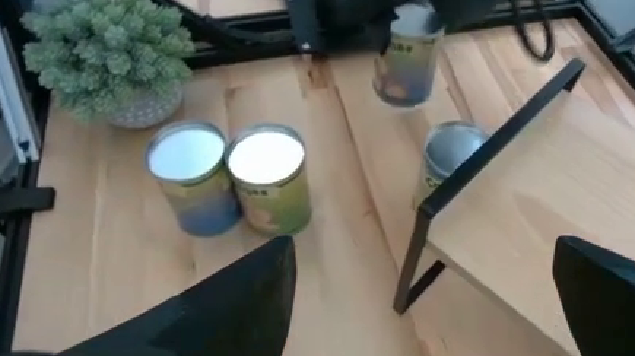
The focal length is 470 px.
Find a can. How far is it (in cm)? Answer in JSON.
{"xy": [184, 152], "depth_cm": 40.5}
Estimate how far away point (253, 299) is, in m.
0.078
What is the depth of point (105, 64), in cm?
44.8
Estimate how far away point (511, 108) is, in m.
0.598
